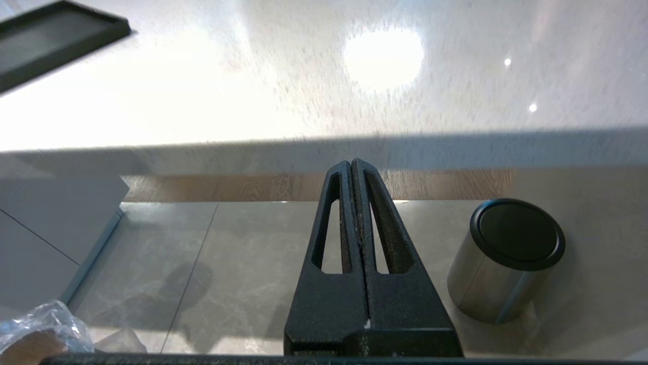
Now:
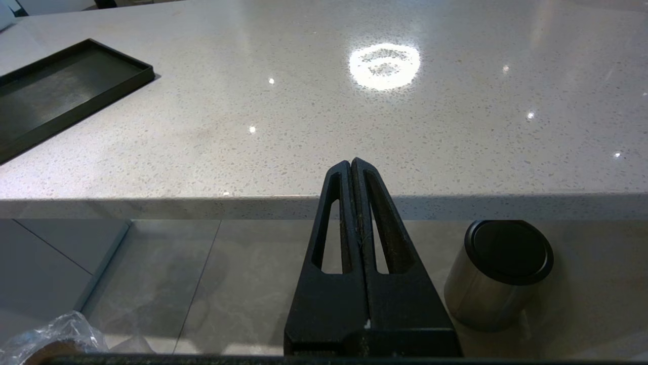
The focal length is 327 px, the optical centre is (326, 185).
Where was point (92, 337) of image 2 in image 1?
[73, 328]
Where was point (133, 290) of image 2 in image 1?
[123, 281]
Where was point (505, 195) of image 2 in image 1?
[531, 131]
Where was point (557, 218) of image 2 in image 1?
[591, 162]
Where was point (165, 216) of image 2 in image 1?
[130, 169]
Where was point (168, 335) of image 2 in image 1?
[158, 328]
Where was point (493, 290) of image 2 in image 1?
[501, 277]
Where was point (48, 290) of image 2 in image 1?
[31, 279]
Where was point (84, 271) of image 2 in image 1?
[70, 261]
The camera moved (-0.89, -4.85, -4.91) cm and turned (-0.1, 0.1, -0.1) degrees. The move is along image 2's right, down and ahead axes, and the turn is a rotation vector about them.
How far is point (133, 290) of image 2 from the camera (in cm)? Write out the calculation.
Same point in image 1: (123, 281)
Lens distortion: small
Corrected for the turn = (123, 281) rotated by (0.1, -0.1, 0.1) degrees = (122, 280)
Parallax in x = 122 - 133 = -11 px
Pixels from centre = 122 - 326 = -204 px
Depth = (focal length * move right - pixels from centre * move ahead) / parallax = (327 * (-0.89) - (-204) * (-4.91)) / (-11) = (-291.03 - 1001.64) / (-11) = -1292.67 / (-11) = 117.5 cm
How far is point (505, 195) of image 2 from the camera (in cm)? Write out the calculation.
Same point in image 1: (531, 131)
Lens distortion: small
Corrected for the turn = (531, 131) rotated by (0.1, -0.1, 0.1) degrees = (530, 131)
Parallax in y = 131 - 195 = -64 px
Pixels from centre = 131 - 185 = -54 px
Depth = (focal length * move down - pixels from centre * move ahead) / parallax = (327 * (-4.85) - (-54) * (-4.91)) / (-64) = (-1585.95 - 265.14) / (-64) = -1851.09 / (-64) = 28.9 cm
